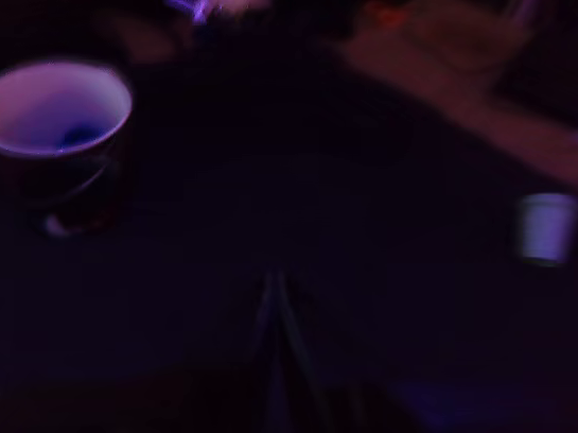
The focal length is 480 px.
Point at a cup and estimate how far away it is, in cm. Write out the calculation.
Pixel: (549, 215)
Endpoints: (549, 266), (552, 193)
Apparent span = √((552 - 549)² + (266 - 193)²) = 73 px
Physical span ≈ 4.8 cm
Distance from the camera = focal length × physical span / apparent span = 480 × 4.8 / 73 = 31.6 cm
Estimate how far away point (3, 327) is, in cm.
25.3
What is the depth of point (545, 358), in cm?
27.3
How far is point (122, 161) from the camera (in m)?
0.283
